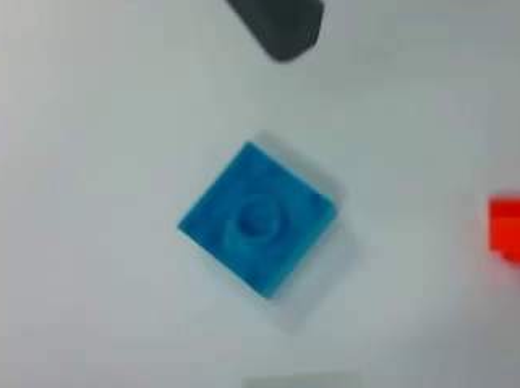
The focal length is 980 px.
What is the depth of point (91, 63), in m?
0.301
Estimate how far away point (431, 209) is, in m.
0.266
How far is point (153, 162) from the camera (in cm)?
28.6
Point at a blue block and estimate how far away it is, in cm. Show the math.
Location: (258, 217)
Edge pixels: (216, 183), (304, 255)
Span in the image = sqrt((304 - 216)^2 + (255 - 183)^2) = 114 px
Physical span: about 3.1 cm
Depth = focal length * physical span / span in the image = 980 * 3.1 / 114 = 26.6 cm
